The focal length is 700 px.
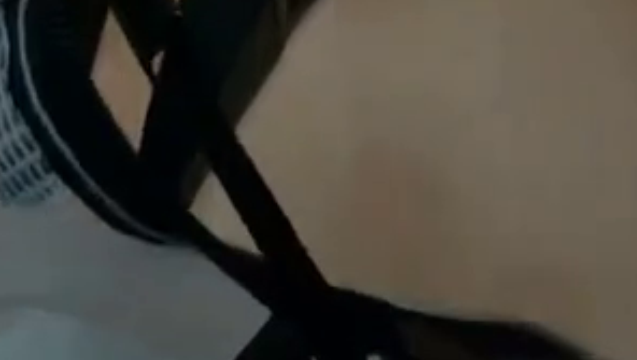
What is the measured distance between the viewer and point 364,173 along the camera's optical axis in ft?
0.663

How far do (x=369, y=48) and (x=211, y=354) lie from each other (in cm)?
11.5

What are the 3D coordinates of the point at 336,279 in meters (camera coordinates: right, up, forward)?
(0.004, -0.026, 0.181)

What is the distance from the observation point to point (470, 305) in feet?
0.565

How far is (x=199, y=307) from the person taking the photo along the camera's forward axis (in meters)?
0.183

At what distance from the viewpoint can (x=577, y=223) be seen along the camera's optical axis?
0.598 feet

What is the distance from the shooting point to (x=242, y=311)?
0.593 ft

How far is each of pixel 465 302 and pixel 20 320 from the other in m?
0.122

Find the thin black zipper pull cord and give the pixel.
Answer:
[270, 231]

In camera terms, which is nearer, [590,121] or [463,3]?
[590,121]

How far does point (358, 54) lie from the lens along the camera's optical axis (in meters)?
0.234

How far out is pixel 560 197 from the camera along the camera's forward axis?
0.188 m

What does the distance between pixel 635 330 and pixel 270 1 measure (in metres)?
0.118

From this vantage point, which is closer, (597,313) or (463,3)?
(597,313)

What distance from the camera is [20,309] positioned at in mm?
191

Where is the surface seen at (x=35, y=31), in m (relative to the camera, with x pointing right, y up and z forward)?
(-0.039, 0.021, 0.094)

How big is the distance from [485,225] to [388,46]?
0.076m
